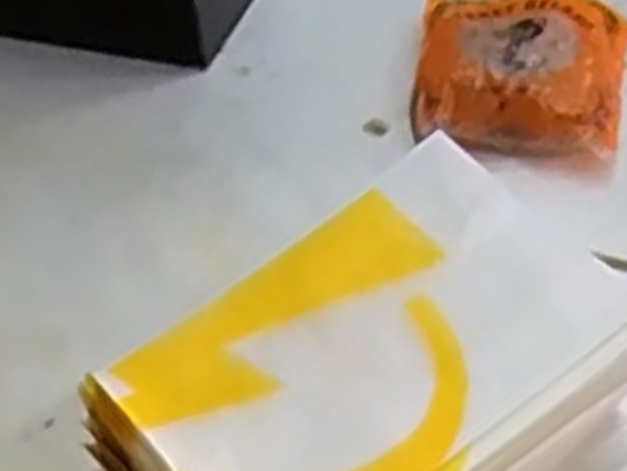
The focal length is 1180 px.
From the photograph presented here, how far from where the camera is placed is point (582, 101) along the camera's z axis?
0.577 metres

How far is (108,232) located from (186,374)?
0.553 ft

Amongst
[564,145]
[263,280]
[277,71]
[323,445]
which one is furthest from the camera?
[277,71]

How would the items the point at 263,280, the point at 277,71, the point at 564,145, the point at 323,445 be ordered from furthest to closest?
the point at 277,71, the point at 564,145, the point at 263,280, the point at 323,445

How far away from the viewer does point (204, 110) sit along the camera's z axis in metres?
0.639

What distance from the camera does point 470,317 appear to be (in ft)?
1.428

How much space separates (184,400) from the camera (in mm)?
430

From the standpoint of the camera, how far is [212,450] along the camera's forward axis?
41.3 cm

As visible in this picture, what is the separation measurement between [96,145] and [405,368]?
10.96 inches

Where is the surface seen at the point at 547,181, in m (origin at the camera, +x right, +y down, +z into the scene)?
(0.115, -0.026, 0.574)

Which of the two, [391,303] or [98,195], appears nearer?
[391,303]

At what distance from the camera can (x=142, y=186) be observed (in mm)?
604

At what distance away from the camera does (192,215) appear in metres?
0.589

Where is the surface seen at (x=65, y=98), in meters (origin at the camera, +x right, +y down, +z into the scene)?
(-0.139, -0.077, 0.669)

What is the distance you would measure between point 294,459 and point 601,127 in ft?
0.856

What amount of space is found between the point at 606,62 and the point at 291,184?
0.172 meters

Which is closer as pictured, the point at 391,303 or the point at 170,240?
the point at 391,303

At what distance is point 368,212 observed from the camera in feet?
1.513

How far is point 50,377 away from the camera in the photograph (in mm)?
528

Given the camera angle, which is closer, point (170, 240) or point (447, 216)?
point (447, 216)

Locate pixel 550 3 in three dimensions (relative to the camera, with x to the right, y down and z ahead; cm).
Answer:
(12.6, -12.3, 62.5)

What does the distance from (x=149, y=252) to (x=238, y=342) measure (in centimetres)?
14.6

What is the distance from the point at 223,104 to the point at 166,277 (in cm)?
11.8
